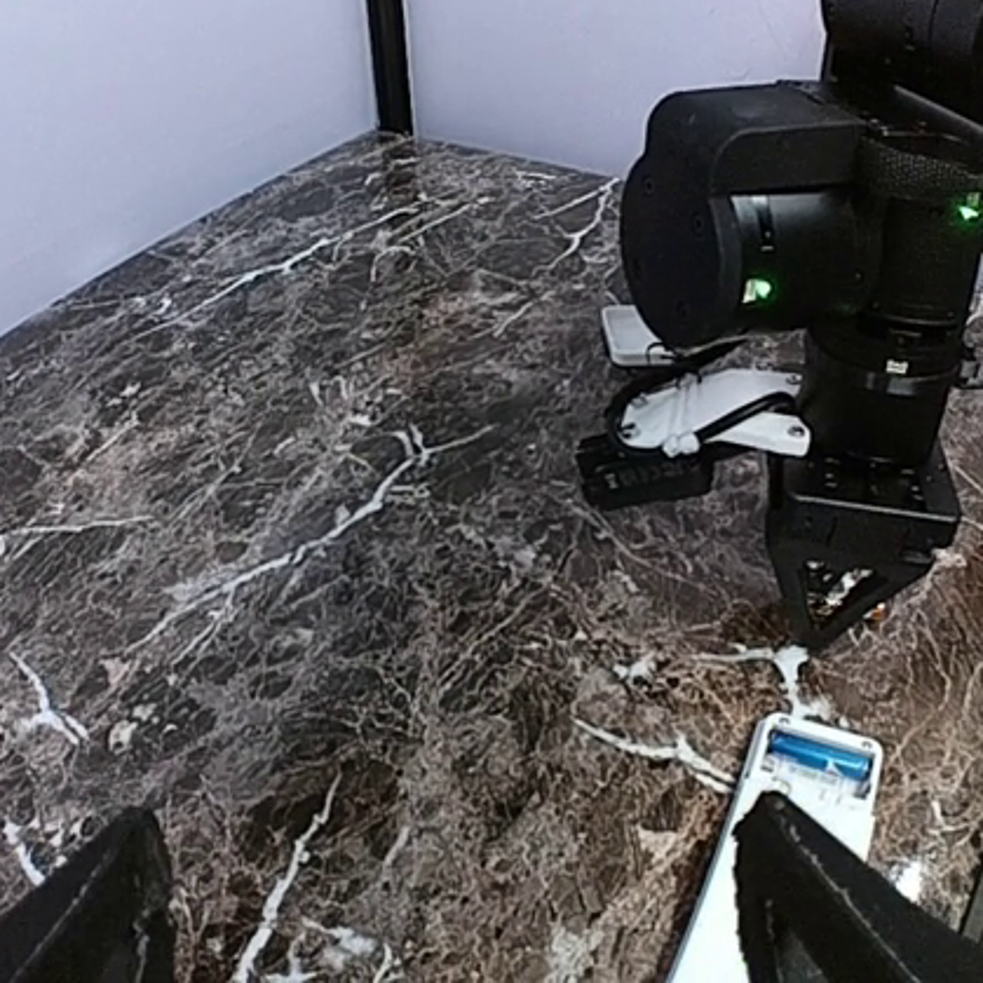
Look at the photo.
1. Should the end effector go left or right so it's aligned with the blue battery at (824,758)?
right
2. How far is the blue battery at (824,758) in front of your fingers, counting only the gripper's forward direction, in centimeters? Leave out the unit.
13.0
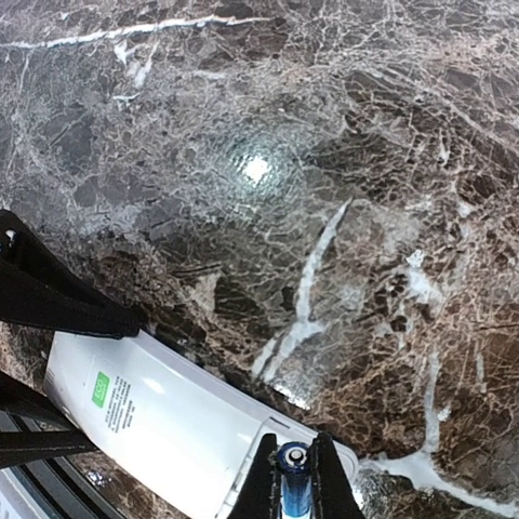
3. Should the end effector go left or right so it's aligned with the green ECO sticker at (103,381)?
left
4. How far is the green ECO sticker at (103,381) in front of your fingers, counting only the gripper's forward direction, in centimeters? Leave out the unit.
3.3
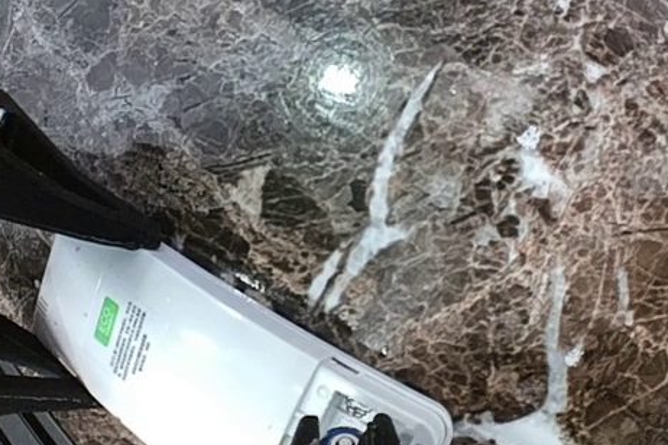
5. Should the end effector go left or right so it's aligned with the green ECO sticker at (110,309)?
left
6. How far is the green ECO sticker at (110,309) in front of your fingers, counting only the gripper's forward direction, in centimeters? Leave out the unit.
4.2
